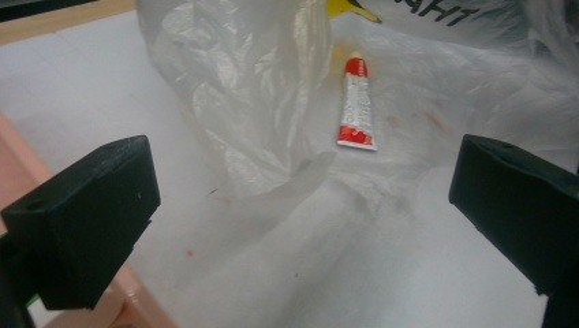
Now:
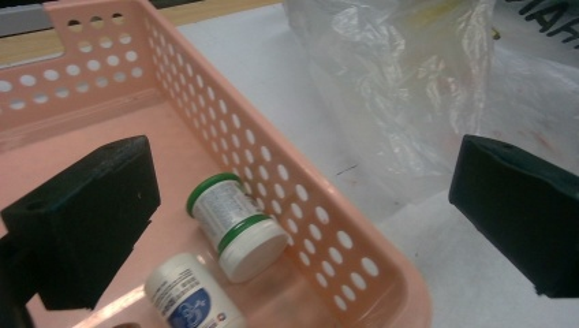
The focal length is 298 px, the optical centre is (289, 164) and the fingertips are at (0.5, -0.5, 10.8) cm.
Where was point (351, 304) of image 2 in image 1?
out of view
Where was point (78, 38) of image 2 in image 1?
out of view
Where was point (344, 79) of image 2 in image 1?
[182, 86]
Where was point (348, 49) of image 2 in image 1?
[185, 51]
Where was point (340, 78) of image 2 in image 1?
[178, 85]
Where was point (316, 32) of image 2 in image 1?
[151, 34]
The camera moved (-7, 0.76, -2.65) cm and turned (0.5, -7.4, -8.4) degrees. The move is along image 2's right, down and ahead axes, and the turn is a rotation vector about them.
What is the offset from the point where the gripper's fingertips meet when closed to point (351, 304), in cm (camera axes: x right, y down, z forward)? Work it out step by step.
In image 1: out of view, so can't triangulate
Depth ≈ 14.7 cm
Right of the camera = (x - centre x) * depth / focal length = (351 - 289) * 14.7 / 298 = 3.1 cm
Down from the camera = (y - centre y) * depth / focal length = (304 - 164) * 14.7 / 298 = 6.9 cm
From the fingertips = (right, down, depth) - fingertips = (3.1, 6.9, 14.7) - (0.5, -0.5, 10.8) = (2.6, 7.4, 3.9) cm
Between the fingers? no
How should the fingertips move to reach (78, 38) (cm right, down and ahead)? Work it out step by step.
In image 1: out of view, so can't triangulate
Depth ≈ 22.4 cm
Right of the camera ≈ -16.1 cm
Down from the camera ≈ -9.6 cm
From the fingertips = (right, down, depth) - fingertips = (-16.1, -9.6, 22.4) - (0.5, -0.5, 10.8) = (-16.6, -9.1, 11.6) cm
Between the fingers? no
